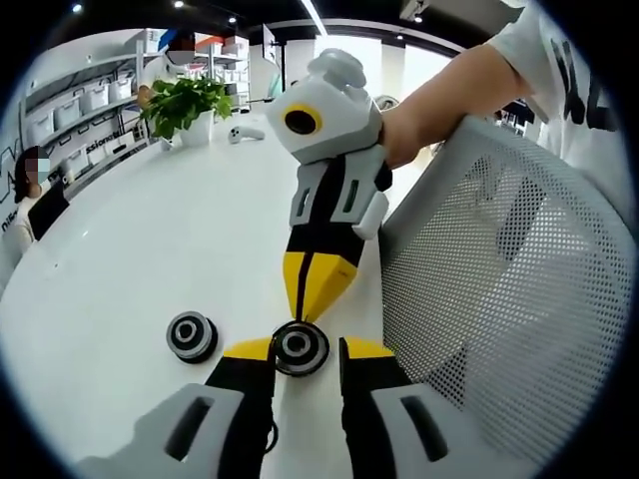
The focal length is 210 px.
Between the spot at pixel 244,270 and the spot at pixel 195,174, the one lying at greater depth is the spot at pixel 195,174.
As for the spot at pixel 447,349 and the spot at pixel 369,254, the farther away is the spot at pixel 369,254.
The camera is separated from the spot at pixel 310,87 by 11 centimeters.
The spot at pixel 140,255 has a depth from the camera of 21 centimeters.
